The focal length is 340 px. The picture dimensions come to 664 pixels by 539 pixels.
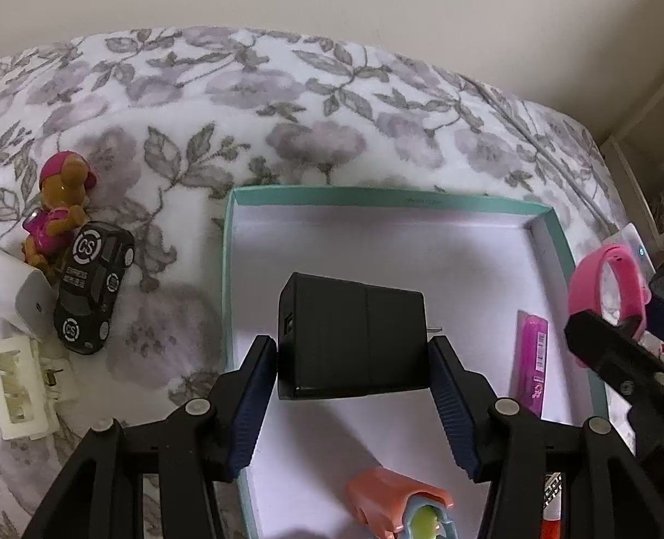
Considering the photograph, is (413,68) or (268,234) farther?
(413,68)

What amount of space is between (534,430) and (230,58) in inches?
12.72

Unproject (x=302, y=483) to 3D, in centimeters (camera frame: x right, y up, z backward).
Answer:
(-1.6, -10.5, -14.0)

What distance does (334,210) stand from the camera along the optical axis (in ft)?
0.627

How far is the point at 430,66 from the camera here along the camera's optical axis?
30.4 centimetres

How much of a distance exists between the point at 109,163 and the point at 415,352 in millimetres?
221

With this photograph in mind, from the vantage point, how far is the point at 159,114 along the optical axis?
0.679 feet

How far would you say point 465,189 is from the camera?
0.784 feet

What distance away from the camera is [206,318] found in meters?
0.165

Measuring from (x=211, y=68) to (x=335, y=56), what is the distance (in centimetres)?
11.8

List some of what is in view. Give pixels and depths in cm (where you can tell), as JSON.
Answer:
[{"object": "black power adapter", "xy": [350, 339], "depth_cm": 10.4}, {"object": "pink band", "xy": [608, 287]}, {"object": "dog figurine", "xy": [59, 206]}, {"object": "black toy car", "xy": [94, 284], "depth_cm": 13.6}, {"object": "cream connector", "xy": [21, 388]}, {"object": "white charger", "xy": [18, 295]}]

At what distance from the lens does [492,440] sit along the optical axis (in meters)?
0.067

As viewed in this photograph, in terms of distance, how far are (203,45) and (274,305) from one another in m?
0.257

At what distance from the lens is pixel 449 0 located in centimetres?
24.8

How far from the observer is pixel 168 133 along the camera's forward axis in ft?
0.663

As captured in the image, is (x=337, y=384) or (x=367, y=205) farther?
(x=367, y=205)

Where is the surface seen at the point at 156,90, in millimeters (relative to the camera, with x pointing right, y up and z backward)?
(-144, 143, -216)
